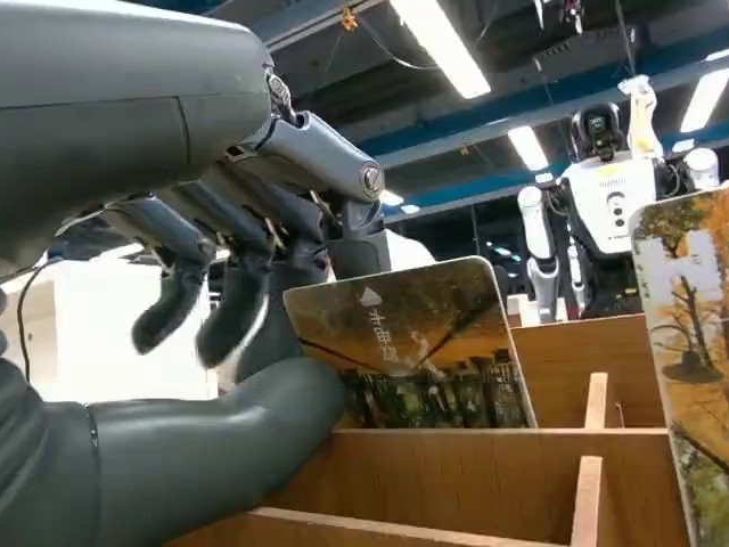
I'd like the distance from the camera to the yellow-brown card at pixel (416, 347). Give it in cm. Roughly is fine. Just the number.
9
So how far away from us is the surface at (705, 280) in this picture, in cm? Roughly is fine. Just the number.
7
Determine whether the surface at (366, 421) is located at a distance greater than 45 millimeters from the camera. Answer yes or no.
yes
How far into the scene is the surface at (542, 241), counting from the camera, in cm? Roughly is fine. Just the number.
159
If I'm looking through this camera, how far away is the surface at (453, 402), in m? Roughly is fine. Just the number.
0.09
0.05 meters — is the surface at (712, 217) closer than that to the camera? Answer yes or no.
no
